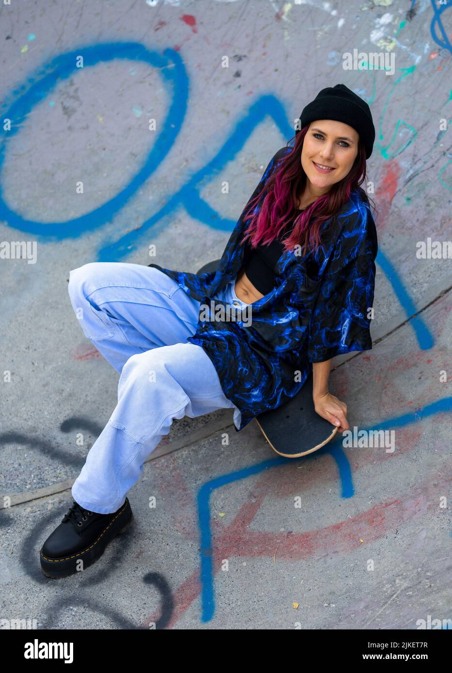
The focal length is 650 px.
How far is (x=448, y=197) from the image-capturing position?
11.8 ft

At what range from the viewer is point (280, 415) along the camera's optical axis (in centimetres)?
286

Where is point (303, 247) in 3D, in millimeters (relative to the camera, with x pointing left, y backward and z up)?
(-316, -2666, 364)

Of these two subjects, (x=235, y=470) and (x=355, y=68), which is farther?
(x=355, y=68)

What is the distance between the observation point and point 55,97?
4.34 metres

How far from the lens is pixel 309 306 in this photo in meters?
2.70

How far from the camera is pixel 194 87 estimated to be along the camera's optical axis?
4207 mm

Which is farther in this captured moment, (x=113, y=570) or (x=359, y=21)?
(x=359, y=21)

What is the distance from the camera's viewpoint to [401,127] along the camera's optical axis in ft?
12.5

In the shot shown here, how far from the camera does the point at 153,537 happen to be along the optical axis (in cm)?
294

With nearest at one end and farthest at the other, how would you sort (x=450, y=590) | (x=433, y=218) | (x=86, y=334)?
1. (x=450, y=590)
2. (x=86, y=334)
3. (x=433, y=218)

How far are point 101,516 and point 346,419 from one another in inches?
45.9

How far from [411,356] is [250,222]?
3.43 ft

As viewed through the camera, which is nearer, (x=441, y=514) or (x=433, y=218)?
(x=441, y=514)

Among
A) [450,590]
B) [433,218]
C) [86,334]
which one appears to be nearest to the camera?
[450,590]

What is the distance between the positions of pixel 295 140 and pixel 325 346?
862 millimetres

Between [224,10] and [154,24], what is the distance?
48 cm

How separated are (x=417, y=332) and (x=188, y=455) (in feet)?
4.25

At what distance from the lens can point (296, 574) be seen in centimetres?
272

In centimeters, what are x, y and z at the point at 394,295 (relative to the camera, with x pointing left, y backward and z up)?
(-88, -343, 22)

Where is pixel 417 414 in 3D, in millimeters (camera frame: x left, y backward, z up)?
(-881, -3002, -357)

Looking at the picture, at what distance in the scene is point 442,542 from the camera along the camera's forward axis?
2.60m

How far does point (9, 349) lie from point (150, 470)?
1137 mm
